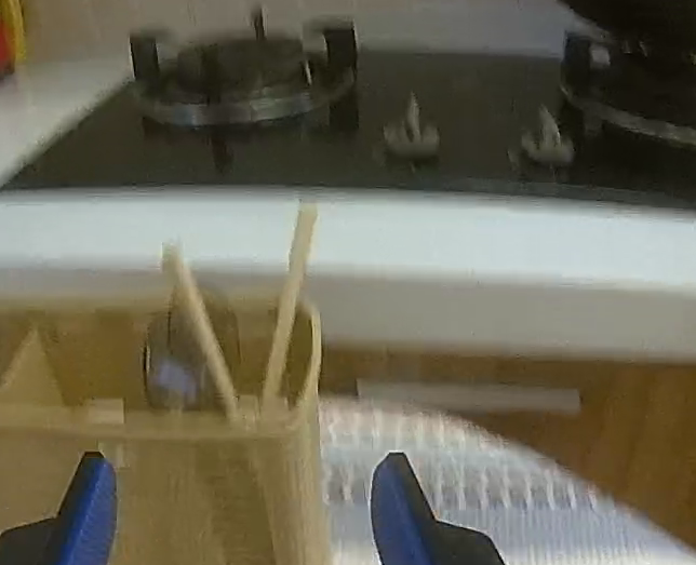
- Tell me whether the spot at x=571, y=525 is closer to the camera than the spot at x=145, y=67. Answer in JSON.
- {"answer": true}
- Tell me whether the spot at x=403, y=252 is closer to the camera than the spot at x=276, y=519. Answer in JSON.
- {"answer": false}
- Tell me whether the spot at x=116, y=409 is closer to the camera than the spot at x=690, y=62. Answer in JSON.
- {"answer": true}
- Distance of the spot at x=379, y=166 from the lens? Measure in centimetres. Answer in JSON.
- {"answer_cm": 46.3}
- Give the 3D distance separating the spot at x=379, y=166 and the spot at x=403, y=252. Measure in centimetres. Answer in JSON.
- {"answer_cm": 11.0}
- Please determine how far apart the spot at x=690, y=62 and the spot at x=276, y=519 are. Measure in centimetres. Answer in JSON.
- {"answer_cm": 55.9}
